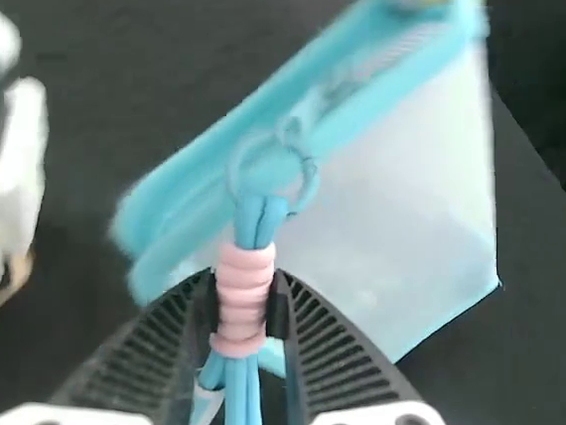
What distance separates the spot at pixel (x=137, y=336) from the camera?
roughly 9.8 centimeters

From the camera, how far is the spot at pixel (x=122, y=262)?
roughly 25.8 centimeters

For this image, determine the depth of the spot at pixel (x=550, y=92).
roughly 74.8 centimeters

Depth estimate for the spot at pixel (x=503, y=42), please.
roughly 71.7 centimeters

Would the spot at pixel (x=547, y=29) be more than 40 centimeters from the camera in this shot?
yes

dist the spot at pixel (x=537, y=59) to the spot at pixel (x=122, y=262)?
roughly 72.0 centimeters

